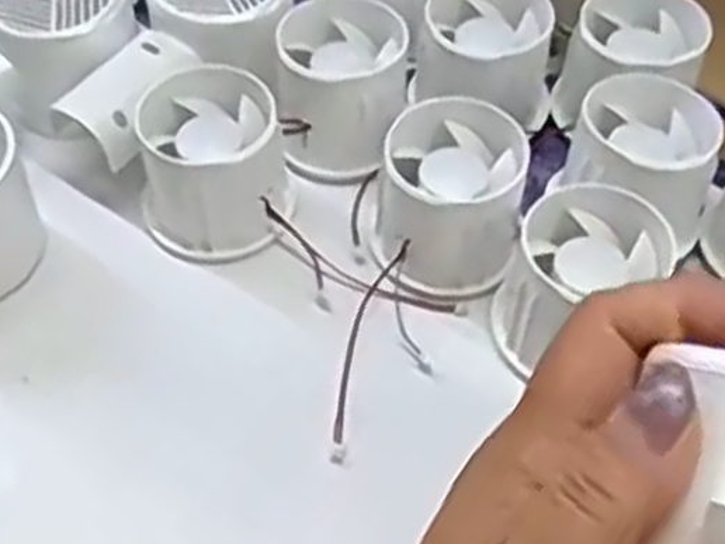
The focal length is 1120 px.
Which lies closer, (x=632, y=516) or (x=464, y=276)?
(x=632, y=516)

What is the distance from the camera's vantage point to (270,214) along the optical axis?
42.0 cm

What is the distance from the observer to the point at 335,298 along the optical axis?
1.341 ft

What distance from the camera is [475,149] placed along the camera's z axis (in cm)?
40.5

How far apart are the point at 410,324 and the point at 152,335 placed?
0.307ft

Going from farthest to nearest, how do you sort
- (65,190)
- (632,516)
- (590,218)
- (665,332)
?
(65,190) > (590,218) > (665,332) > (632,516)

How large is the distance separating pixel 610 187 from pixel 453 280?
0.07 metres

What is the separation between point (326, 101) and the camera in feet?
1.39

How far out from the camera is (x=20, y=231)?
0.42 m

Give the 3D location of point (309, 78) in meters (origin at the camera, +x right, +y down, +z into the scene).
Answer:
(-0.020, -0.072, 0.415)

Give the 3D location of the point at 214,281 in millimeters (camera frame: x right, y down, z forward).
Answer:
(-55, 4, 416)

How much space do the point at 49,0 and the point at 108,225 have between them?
0.09 meters

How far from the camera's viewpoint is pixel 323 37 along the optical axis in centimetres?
44.3

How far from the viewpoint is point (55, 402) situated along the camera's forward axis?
1.273 feet

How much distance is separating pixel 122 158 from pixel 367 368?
121 mm

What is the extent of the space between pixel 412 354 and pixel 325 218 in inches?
2.78

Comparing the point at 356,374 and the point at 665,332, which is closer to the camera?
the point at 665,332

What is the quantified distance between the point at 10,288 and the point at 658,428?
0.27 meters

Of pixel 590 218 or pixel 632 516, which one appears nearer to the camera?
pixel 632 516

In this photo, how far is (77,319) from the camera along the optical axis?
1.344 ft

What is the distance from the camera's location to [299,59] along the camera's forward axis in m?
0.43

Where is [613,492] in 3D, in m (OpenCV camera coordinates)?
(0.047, 0.042, 0.212)

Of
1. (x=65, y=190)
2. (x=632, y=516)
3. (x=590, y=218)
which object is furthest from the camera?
(x=65, y=190)
